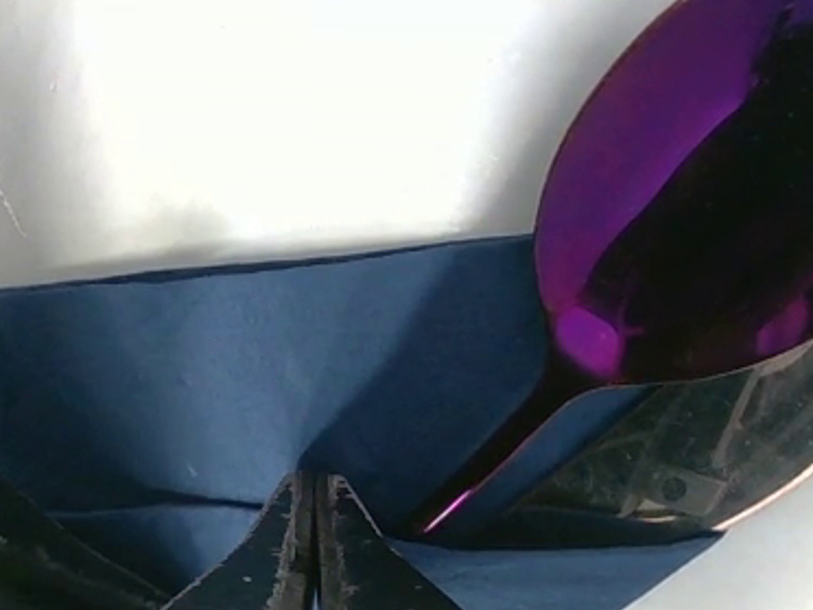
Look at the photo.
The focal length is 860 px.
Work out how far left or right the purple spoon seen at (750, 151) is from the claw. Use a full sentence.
The left-right offset of the purple spoon seen at (750, 151) with respect to the end effector is 5.1 cm to the right.

